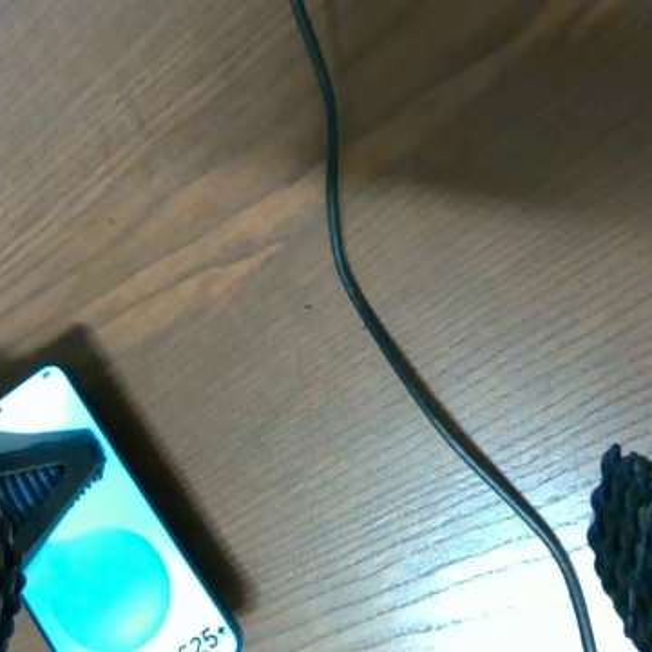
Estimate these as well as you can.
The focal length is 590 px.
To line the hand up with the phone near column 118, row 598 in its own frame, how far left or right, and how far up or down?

Left by 7.9 centimetres; down by 16.3 centimetres.

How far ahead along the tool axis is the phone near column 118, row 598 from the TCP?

12.6 centimetres.

